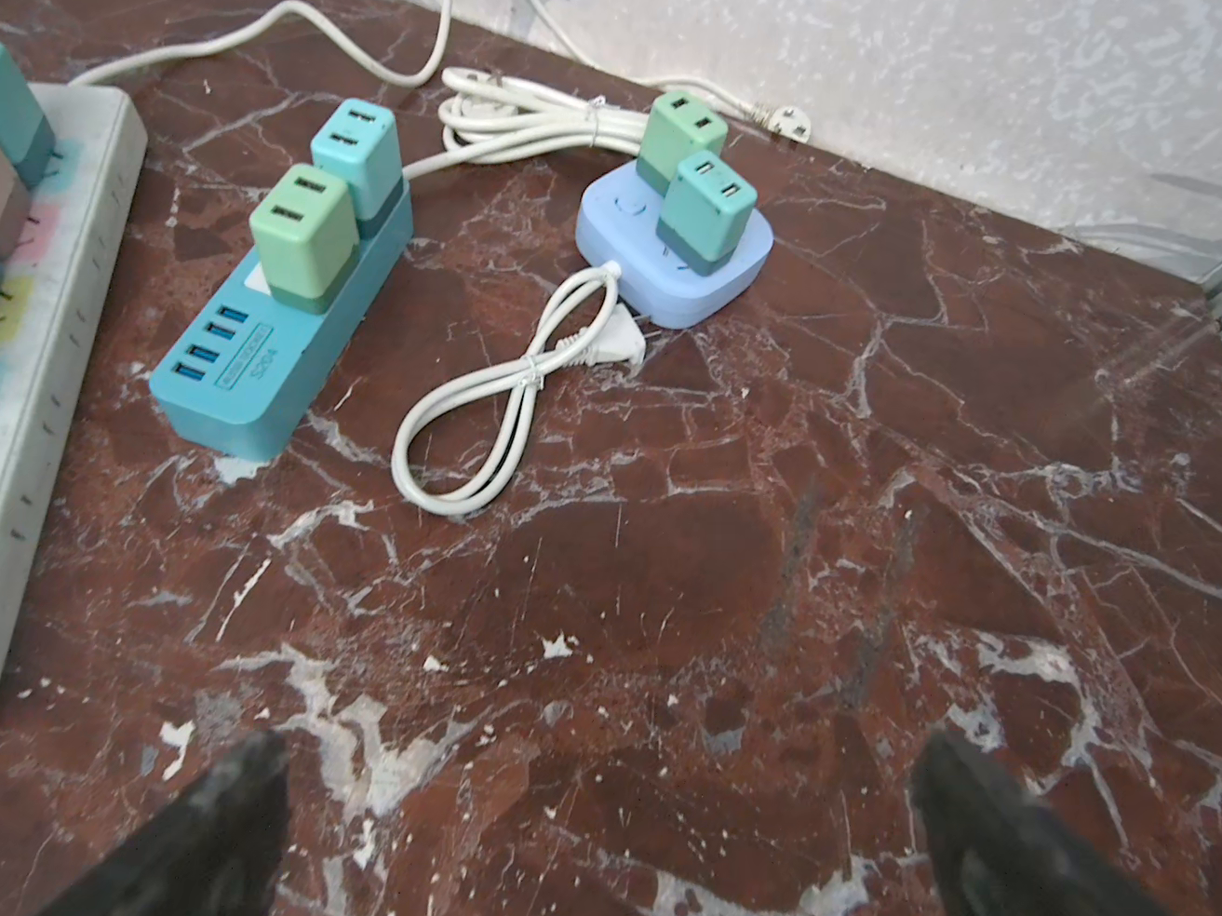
Looking at a see-through print of this image from behind, is the teal plug near column 707, row 203 to the left or right of the blue socket block near column 242, row 374?
=> left
If the blue socket block near column 242, row 374 had been mistakenly moved to exactly where the teal plug near column 707, row 203 is, which way would it need to go back in the image, left or right?
=> left
